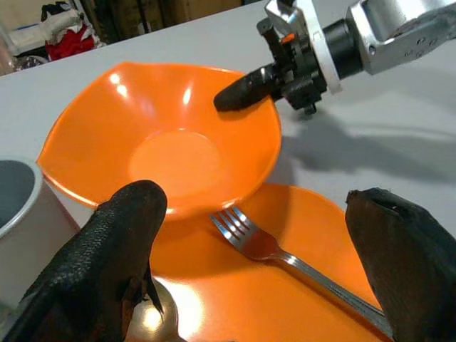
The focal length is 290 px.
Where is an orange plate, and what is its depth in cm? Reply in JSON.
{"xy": [146, 121], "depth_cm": 31.0}
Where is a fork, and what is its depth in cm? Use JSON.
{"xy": [251, 240], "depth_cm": 23.3}
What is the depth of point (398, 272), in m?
0.072
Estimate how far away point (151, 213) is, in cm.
8.7
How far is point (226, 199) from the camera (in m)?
0.210
